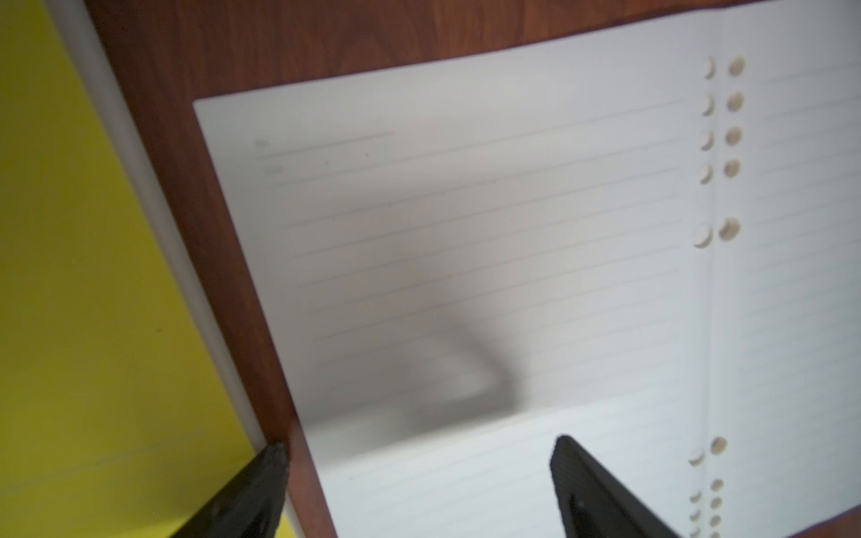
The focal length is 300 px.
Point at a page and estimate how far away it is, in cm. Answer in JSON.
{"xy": [467, 206], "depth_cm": 9.3}
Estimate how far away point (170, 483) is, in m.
0.10
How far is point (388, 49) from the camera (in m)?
0.08
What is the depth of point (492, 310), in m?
0.10
